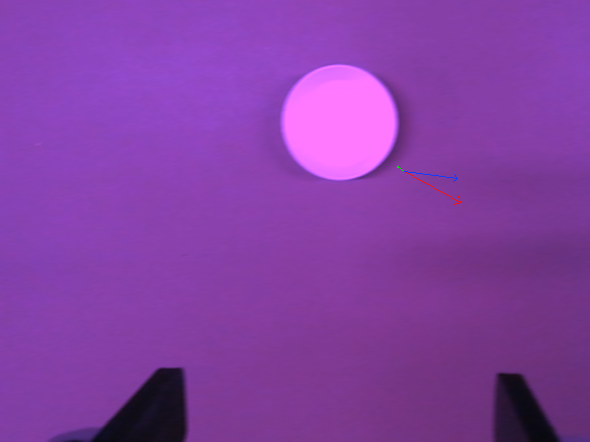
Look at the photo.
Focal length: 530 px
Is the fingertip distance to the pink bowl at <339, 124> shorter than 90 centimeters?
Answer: yes
